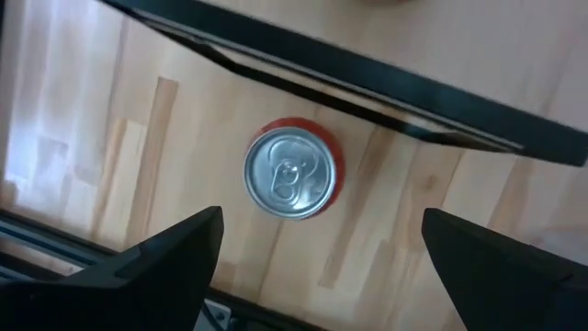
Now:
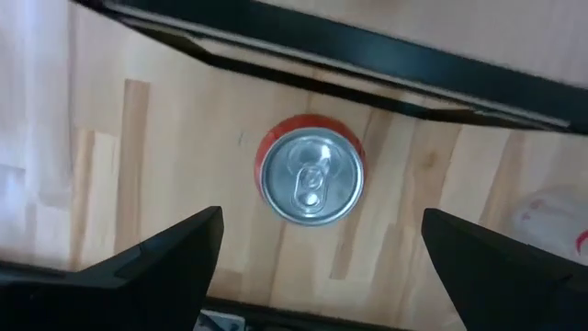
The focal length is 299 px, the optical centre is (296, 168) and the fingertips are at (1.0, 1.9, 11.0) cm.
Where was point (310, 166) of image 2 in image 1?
[288, 162]
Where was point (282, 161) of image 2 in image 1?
[265, 155]
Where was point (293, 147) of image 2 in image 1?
[276, 143]
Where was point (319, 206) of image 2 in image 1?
[293, 200]
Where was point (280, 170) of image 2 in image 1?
[262, 163]
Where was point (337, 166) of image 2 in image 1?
[313, 165]
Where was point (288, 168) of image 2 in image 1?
[269, 162]
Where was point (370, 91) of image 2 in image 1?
[376, 110]
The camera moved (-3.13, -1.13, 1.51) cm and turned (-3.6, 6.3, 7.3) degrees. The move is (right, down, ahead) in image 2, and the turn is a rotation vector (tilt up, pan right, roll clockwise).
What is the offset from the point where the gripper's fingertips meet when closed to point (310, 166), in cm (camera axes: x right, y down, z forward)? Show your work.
In image 1: (288, 162)
Lens distortion: small
With the camera's turn undone = (288, 162) rotated by (3.6, -6.3, -7.3) degrees = (253, 146)
Parallax in x = 253 - 310 = -57 px
Pixels from centre = 253 - 296 = -43 px
Depth = (focal length × move right - pixels from centre × move ahead) / parallax = (299 × (-3.13) - (-43) × 1.51) / (-57) = (-935.87 - (-64.93)) / (-57) = -870.94 / (-57) = 15.3 cm
Right of the camera = (x - centre x) × depth / focal length = (310 - 296) × 15.3 / 299 = 0.7 cm
Down from the camera = (y - centre y) × depth / focal length = (166 - 168) × 15.3 / 299 = -0.1 cm
Offset = (right, down, depth) - fingertips = (0.7, -0.1, 15.3) - (1.0, 1.9, 11.0) = (-0.3, -2.0, 4.3) cm
Between the fingers? no
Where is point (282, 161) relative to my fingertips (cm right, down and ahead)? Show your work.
In image 1: (265, 155)
Lens distortion: small
With the camera's turn undone = (265, 155) rotated by (3.6, -6.3, -7.3) degrees = (228, 142)
Parallax in x = 228 - 282 = -54 px
Pixels from centre = 228 - 296 = -68 px
Depth = (focal length × move right - pixels from centre × move ahead) / parallax = (299 × (-3.13) - (-68) × 1.51) / (-54) = (-935.87 - (-102.68)) / (-54) = -833.19 / (-54) = 15.4 cm
Right of the camera = (x - centre x) × depth / focal length = (282 - 296) × 15.4 / 299 = -0.7 cm
Down from the camera = (y - centre y) × depth / focal length = (161 - 168) × 15.4 / 299 = -0.4 cm
Offset = (right, down, depth) - fingertips = (-0.7, -0.4, 15.4) - (1.0, 1.9, 11.0) = (-1.7, -2.3, 4.4) cm
Between the fingers? no
